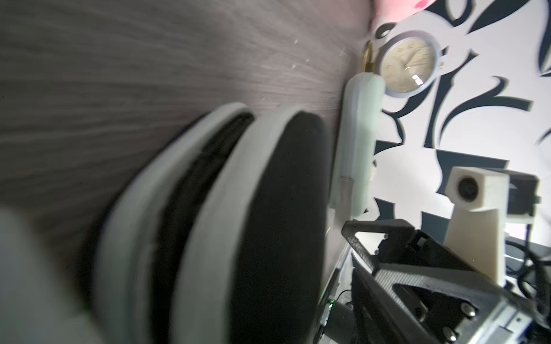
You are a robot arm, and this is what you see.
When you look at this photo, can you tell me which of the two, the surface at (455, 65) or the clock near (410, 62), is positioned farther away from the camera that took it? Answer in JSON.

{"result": "surface at (455, 65)"}

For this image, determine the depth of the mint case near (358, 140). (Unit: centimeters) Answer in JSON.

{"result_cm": 23.6}

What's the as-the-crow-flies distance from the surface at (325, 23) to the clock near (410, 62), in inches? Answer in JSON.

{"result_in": 8.3}

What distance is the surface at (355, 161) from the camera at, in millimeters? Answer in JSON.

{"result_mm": 243}

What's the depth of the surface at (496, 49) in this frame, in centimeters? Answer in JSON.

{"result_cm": 41.4}

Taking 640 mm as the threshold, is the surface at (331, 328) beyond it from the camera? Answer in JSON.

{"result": false}

